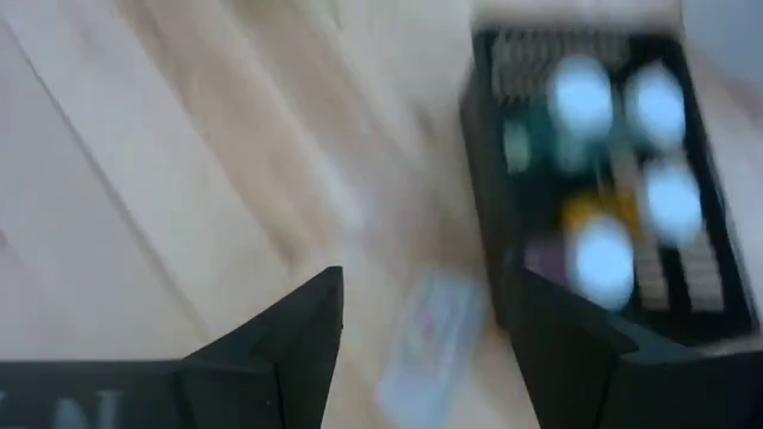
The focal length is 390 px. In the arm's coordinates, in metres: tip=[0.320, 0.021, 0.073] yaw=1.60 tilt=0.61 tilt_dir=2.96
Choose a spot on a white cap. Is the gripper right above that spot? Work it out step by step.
White cap: pixel (600, 250)
Where the gripper would land: (382, 295)
Offset right in the picture ≈ 0.080 m
Offset up in the picture ≈ 0.017 m
Picture right, in the arm's axes = (cos(yaw), sin(yaw)) = (cos(1.60), sin(1.60)) = (-0.029, 1.000)
Picture up, in the arm's axes = (-sin(yaw), cos(yaw)) = (-1.000, -0.029)
Move = offset right × picture right + offset up × picture up = 0.080 × (-0.029, 1.000) + 0.017 × (-1.000, -0.029) = (-0.019, 0.080) m
Goal = tip + move = (0.320, 0.021) + (-0.019, 0.080) = (0.301, 0.101) m
Length of the move = √((-0.019)² + 0.080²) = 0.082 m
Lined up (within 0.02 m)? 0.082 ≥ 0.02, so no
